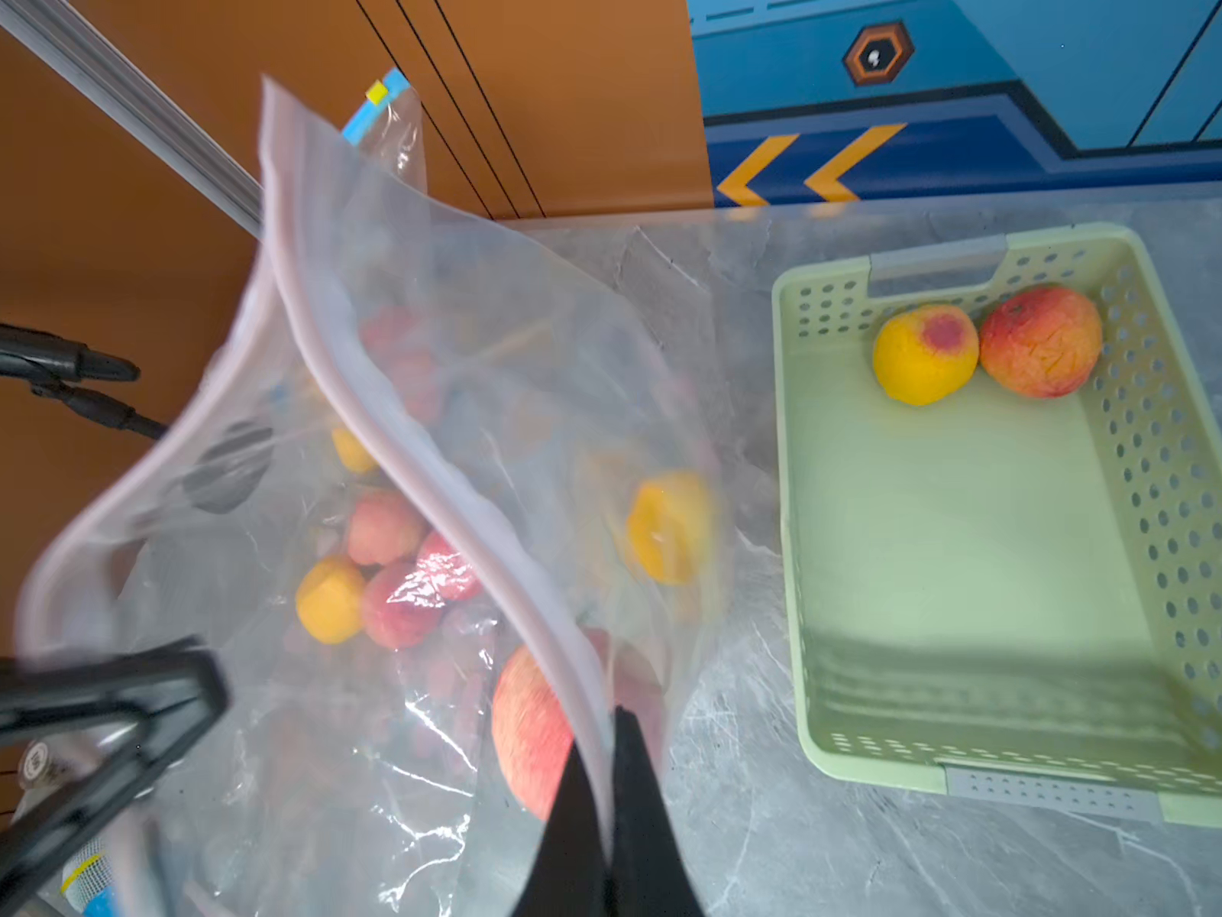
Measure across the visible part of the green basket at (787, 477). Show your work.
Physical span ≈ 30.3 cm
Edges: (1029, 232), (1081, 813)
Span in the image = √((1081 - 1029)² + (813 - 232)²) = 583 px
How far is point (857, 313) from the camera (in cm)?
39.1
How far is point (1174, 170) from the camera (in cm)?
40.4
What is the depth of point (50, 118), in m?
0.521
